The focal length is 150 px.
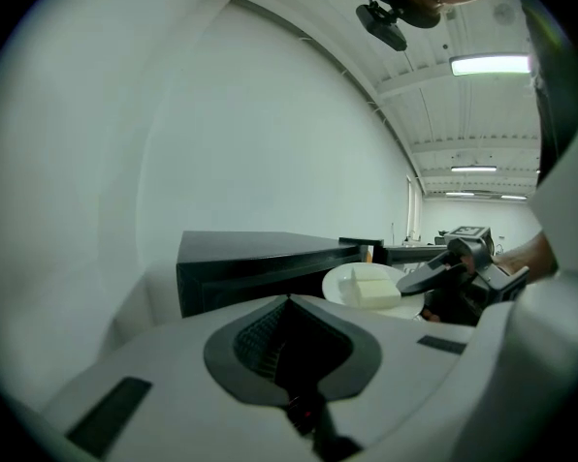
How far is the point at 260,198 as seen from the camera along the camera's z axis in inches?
26.34

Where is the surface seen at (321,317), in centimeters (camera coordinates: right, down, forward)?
(1.8, 4.9, 7.5)

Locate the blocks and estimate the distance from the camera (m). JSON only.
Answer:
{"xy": [371, 291], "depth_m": 0.159}

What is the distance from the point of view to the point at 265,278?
168mm

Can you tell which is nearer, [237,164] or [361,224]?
[237,164]

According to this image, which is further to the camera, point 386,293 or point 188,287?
point 386,293

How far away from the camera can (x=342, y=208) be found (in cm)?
107.8

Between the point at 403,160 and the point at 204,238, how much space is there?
3676 millimetres

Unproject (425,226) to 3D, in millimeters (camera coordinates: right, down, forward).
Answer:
(4192, -110, 3543)

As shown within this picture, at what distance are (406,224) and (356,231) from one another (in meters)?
2.328

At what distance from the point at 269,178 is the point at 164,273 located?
0.611m

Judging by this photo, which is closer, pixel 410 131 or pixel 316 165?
pixel 316 165

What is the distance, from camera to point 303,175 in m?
0.817

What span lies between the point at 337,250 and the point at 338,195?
0.887 m

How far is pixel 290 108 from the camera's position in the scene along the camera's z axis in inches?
28.39

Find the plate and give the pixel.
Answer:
(405,310)

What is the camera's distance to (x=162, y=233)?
435 mm

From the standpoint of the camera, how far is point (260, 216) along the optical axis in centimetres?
67.8

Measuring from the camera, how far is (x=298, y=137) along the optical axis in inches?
30.48
